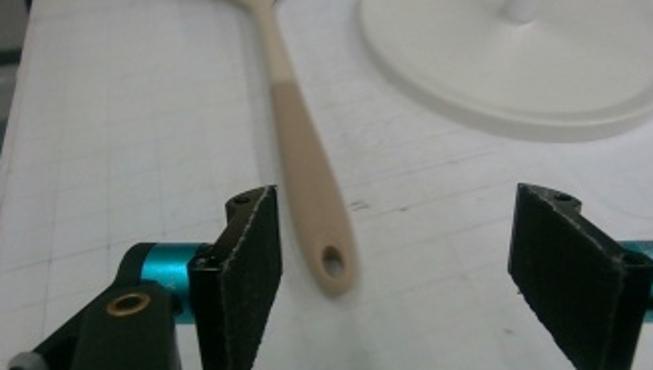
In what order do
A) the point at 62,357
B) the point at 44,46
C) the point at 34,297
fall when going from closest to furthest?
the point at 62,357
the point at 34,297
the point at 44,46

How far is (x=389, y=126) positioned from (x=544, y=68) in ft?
0.339

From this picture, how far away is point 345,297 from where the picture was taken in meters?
0.175

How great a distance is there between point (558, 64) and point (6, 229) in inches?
11.90

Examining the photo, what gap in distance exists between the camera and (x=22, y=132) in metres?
0.240

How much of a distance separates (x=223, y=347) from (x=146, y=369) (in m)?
0.020

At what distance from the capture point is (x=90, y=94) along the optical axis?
25.9cm

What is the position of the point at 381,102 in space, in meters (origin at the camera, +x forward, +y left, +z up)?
(0.250, -0.032, 0.047)

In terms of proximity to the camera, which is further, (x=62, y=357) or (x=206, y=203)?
(x=206, y=203)

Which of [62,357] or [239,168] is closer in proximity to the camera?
[62,357]

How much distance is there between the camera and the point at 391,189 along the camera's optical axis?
209mm

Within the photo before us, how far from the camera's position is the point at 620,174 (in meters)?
0.213

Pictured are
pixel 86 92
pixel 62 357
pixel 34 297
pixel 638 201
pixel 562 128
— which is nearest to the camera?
pixel 62 357

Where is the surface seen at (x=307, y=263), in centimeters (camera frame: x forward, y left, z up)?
(18.2, 0.8, -3.3)

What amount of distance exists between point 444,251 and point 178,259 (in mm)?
137

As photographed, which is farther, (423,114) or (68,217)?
(423,114)

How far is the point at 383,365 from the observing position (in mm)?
157

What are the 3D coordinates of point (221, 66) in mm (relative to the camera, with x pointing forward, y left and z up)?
(273, 64, 73)

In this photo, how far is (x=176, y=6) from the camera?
31.9cm

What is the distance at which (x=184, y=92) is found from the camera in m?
0.258

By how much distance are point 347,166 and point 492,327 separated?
0.333ft

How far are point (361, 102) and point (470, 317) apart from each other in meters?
0.135

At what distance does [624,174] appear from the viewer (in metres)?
0.213
